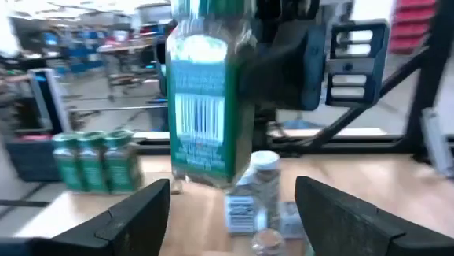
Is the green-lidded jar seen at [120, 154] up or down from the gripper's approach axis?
Go down.
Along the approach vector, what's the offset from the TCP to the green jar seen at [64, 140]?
Roughly 29.6cm ahead of the tips.
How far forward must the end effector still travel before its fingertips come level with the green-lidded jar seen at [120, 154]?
Roughly 28.1cm.
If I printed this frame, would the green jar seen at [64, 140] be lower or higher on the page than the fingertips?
In the frame, the green jar seen at [64, 140] appears higher than the fingertips.
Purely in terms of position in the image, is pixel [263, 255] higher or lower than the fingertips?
In the image, pixel [263, 255] appears lower than the fingertips.
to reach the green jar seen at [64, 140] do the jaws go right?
no
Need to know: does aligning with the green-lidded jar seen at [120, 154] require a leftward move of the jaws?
yes
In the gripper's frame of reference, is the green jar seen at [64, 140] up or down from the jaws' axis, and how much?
The gripper should go 8.1cm down.
